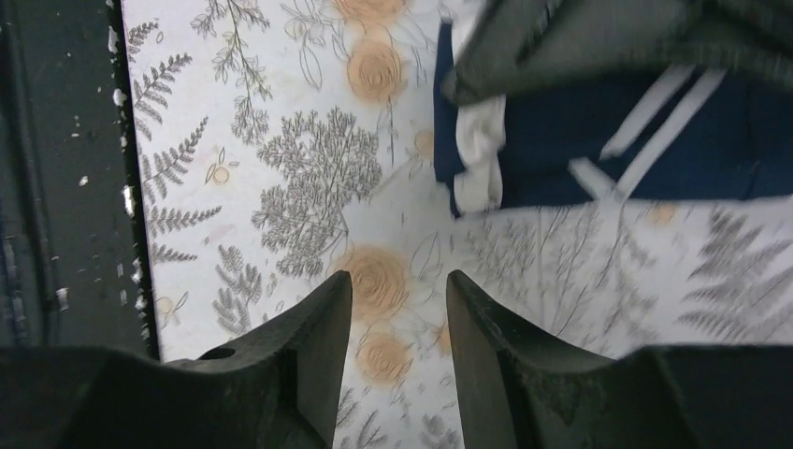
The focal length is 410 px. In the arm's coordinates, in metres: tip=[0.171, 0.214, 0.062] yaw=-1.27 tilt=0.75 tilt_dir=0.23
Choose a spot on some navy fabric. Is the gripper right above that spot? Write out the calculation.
Navy fabric: at (563, 121)
Where the gripper would land: (391, 250)
Offset right in the picture ≈ 0.084 m
Offset up in the picture ≈ 0.064 m
Picture right, in the arm's axes = (cos(yaw), sin(yaw)) = (cos(-1.27), sin(-1.27)) = (0.296, -0.955)
Picture up, in the arm's axes = (-sin(yaw), cos(yaw)) = (0.955, 0.296)
Move = offset right × picture right + offset up × picture up = 0.084 × (0.296, -0.955) + 0.064 × (0.955, 0.296) = (0.086, -0.061) m
Target = tip + move = (0.171, 0.214) + (0.086, -0.061) = (0.257, 0.153) m
Length of the move = √(0.086² + (-0.061)²) = 0.105 m
Lined up (within 0.02 m)? 0.105 ≥ 0.02, so no
